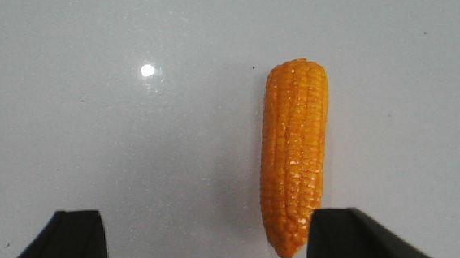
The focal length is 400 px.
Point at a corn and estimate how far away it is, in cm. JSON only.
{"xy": [296, 95], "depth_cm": 26.7}
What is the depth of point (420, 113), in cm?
30.4
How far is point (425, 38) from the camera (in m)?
0.329
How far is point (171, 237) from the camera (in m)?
0.277
